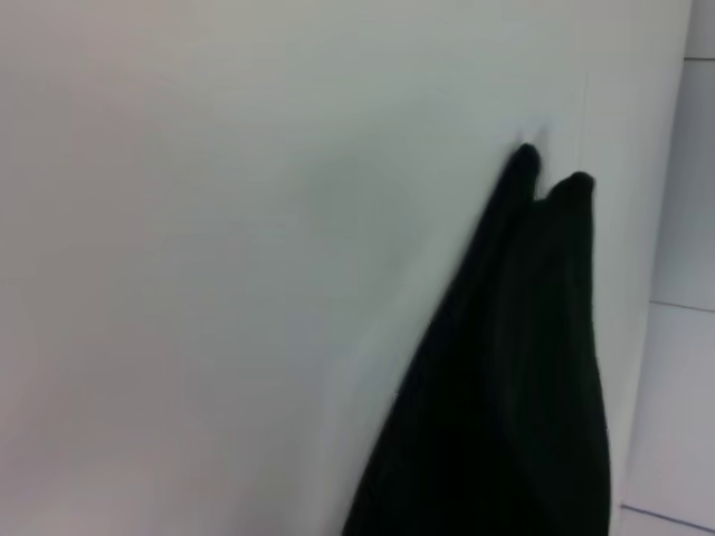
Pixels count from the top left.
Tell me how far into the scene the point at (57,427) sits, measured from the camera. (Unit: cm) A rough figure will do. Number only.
9
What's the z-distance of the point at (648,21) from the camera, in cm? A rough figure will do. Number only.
53
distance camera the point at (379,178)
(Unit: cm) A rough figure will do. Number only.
16
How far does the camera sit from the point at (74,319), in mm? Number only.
88
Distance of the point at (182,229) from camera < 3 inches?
nope
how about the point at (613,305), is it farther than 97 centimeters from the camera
nope
